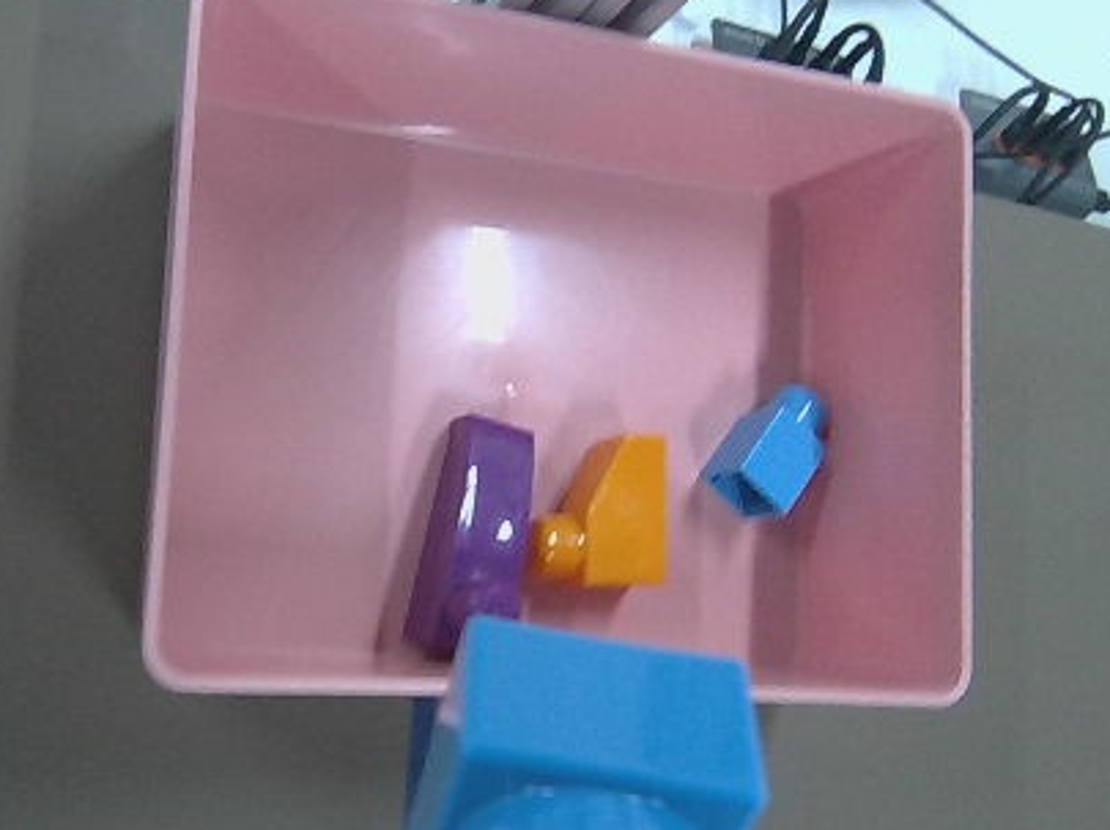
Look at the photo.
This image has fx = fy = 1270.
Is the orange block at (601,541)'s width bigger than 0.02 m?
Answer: yes
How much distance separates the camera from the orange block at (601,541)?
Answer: about 53.9 cm
